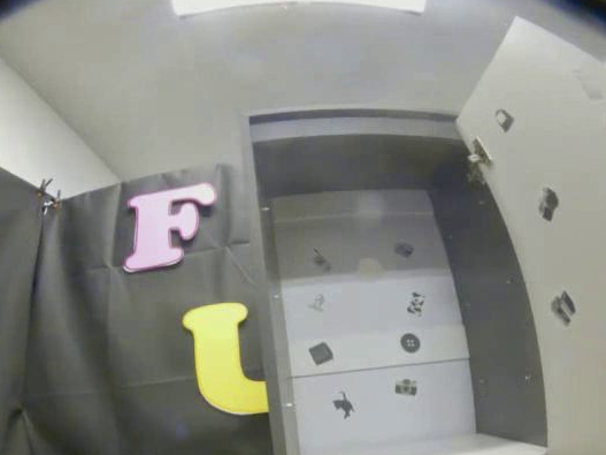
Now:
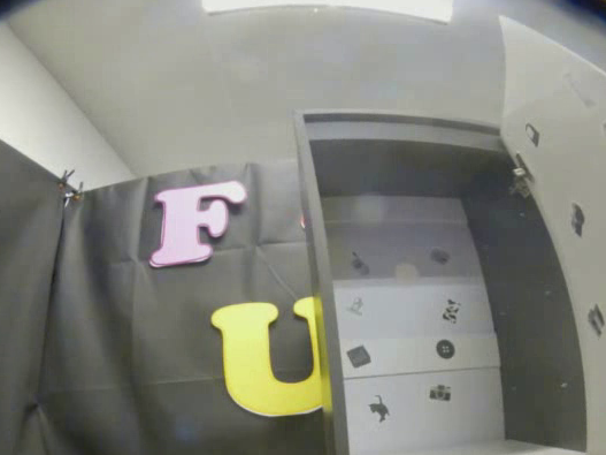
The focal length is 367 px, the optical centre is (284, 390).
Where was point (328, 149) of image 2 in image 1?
[276, 148]
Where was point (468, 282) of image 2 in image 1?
[434, 274]
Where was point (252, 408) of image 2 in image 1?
[224, 407]
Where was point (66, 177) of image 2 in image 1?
[44, 187]
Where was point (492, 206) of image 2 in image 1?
[455, 196]
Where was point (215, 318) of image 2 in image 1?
[187, 320]
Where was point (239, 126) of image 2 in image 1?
[219, 126]
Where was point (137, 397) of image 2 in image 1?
[114, 400]
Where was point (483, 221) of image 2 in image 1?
[447, 211]
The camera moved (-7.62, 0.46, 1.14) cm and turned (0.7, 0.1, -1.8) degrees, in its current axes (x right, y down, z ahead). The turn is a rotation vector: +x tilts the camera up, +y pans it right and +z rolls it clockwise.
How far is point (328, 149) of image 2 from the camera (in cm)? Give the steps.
In image 1: (276, 148)
Lens distortion: too large to triangulate
Depth ≈ 52.1 cm
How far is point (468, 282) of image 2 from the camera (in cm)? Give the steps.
In image 1: (434, 274)
Lens distortion: too large to triangulate
Depth ≈ 72.6 cm
